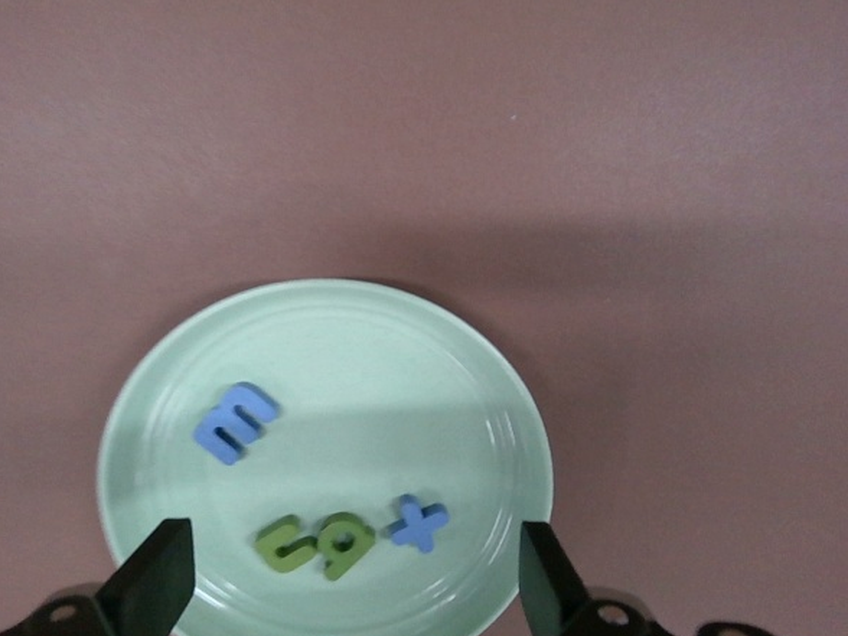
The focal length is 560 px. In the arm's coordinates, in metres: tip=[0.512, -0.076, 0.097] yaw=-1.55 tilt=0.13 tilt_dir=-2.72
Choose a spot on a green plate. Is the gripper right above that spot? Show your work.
Green plate: at (356, 349)
Where the gripper would land: (357, 427)
Offset right in the image ≈ 0.001 m
Offset up in the image ≈ 0.038 m
Image right, in the arm's axes = (cos(yaw), sin(yaw)) = (cos(-1.55), sin(-1.55)) = (0.021, -1.000)
Image up, in the arm's axes = (-sin(yaw), cos(yaw)) = (1.000, 0.021)
Move = offset right · image right + offset up · image up = 0.001 · (0.021, -1.000) + 0.038 · (1.000, 0.021) = (0.038, 0.000) m
Goal = tip + move = (0.512, -0.076) + (0.038, 0.000) = (0.550, -0.076) m
Distance to move = √(0.038² + 0.000²) = 0.038 m
Lined up (within 0.02 m)? 0.038 ≥ 0.02, so no
